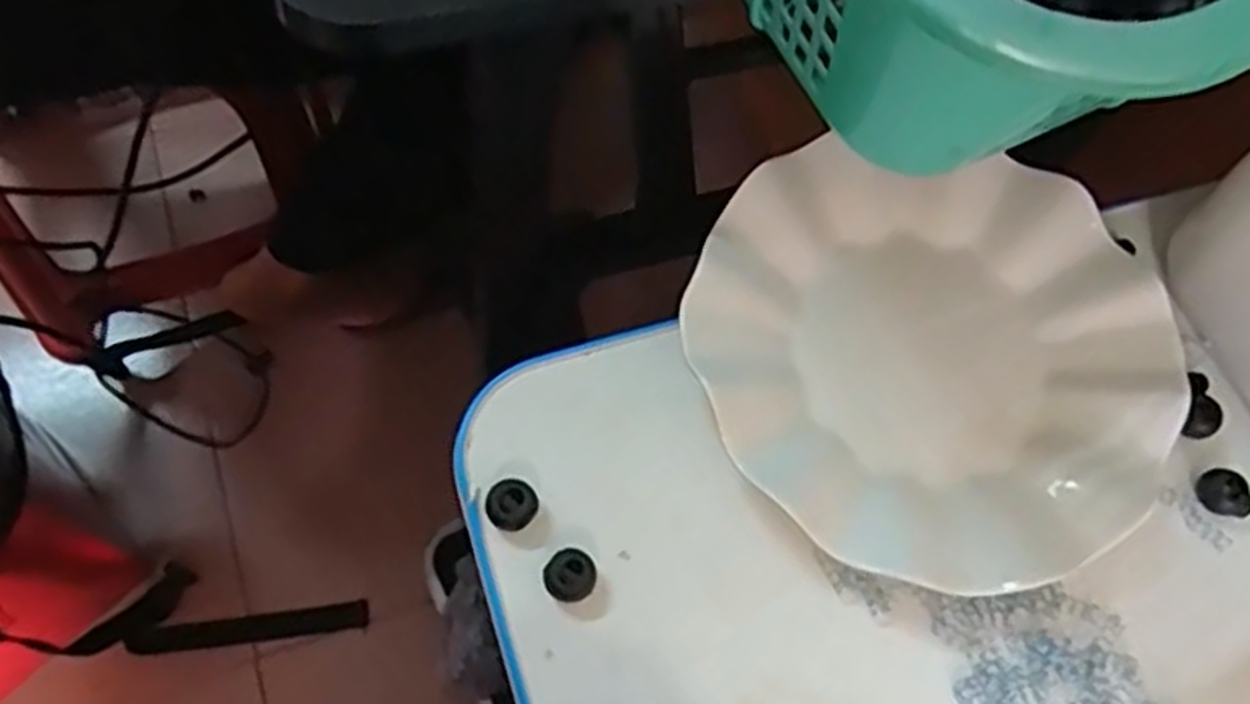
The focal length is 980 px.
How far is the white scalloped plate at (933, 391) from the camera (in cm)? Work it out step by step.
Opposite edges: (687, 363), (1184, 363)
Actual span ≈ 18.9 cm
Span in the image = 1184 − 687 = 497 px
Depth = focal length × actual span ÷ span in the image = 980 × 18.9 ÷ 497 = 37.3 cm
